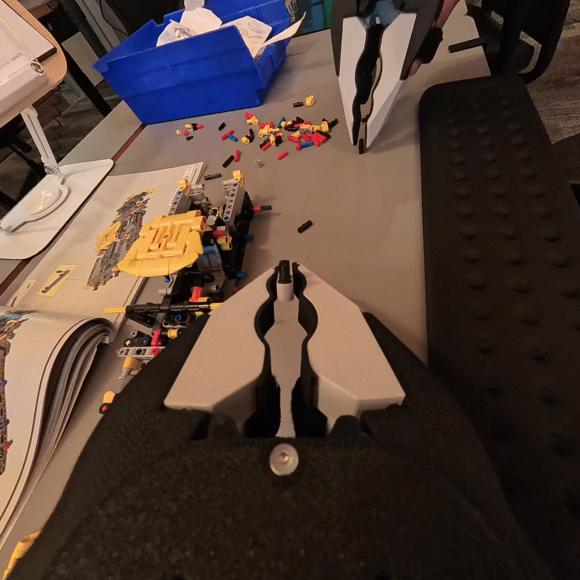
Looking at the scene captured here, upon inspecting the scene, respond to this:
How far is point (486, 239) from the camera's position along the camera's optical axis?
175mm

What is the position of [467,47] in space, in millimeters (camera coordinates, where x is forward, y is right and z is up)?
(349, 254, 348)

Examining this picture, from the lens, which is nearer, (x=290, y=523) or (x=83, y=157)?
(x=290, y=523)

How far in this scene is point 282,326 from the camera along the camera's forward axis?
0.663 feet

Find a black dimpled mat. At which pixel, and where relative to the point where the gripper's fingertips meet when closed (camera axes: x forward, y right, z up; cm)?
(502, 282), offset (0.5, 13.8, -1.0)

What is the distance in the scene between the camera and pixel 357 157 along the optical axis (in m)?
0.287

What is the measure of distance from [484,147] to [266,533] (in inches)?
12.05

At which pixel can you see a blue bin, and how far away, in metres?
(194, 72), 0.385 metres

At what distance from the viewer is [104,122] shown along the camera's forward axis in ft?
1.861

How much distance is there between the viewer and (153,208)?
0.333 meters

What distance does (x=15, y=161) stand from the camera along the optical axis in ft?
7.714

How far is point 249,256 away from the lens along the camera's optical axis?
0.819 feet

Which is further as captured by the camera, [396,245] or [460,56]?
[460,56]

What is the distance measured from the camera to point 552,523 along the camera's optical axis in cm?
10.3

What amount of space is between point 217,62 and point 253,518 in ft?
1.673

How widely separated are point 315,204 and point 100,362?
263 millimetres

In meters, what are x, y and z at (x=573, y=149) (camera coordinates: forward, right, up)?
(0.246, 0.287, 0.143)

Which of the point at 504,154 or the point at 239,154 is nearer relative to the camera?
the point at 504,154

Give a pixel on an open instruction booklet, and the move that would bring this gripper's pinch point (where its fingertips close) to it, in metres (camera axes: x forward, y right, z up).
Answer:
(47, 361), offset (0.042, -0.194, -0.071)
